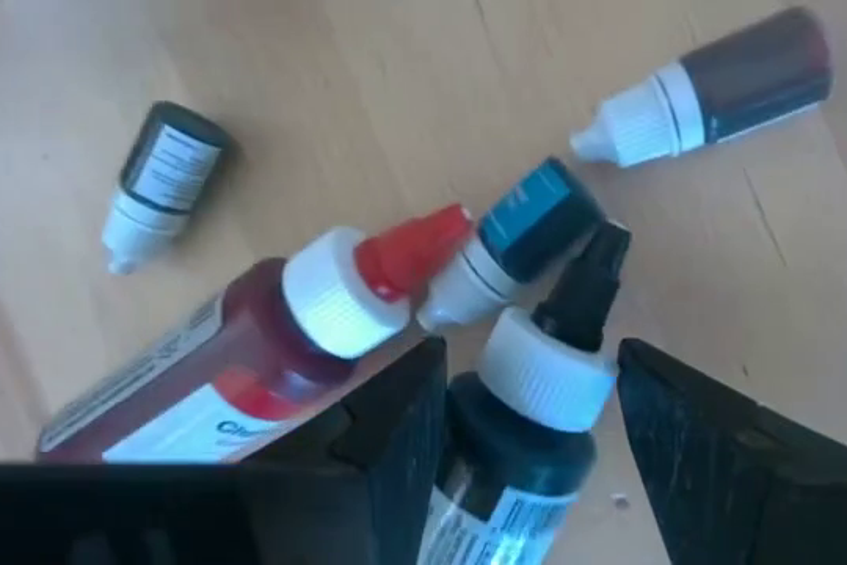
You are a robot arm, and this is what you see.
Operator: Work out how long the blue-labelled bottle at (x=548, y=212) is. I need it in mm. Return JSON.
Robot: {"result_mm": 46}
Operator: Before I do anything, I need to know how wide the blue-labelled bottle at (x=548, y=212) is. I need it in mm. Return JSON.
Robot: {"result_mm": 14}
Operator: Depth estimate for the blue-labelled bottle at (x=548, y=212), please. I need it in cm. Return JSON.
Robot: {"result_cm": 9.5}
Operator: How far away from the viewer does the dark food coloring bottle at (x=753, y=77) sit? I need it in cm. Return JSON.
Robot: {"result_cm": 9.2}
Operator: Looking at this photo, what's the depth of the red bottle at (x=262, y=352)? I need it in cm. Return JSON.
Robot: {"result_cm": 9.8}
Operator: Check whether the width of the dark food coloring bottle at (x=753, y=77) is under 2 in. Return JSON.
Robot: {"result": true}
